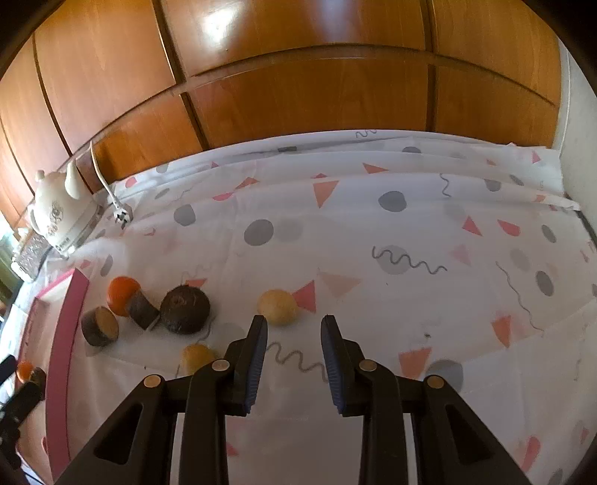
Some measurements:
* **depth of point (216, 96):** 28cm.
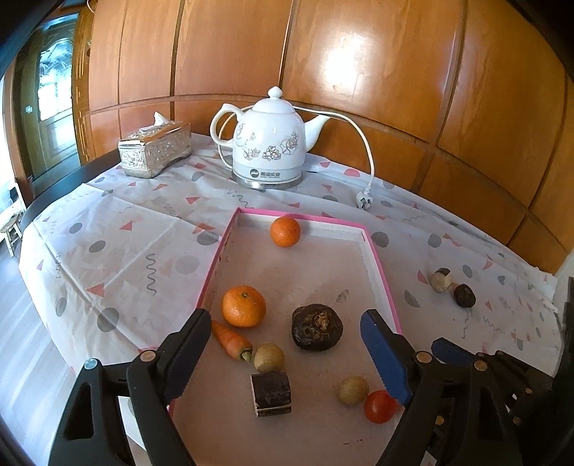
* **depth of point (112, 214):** 30cm.
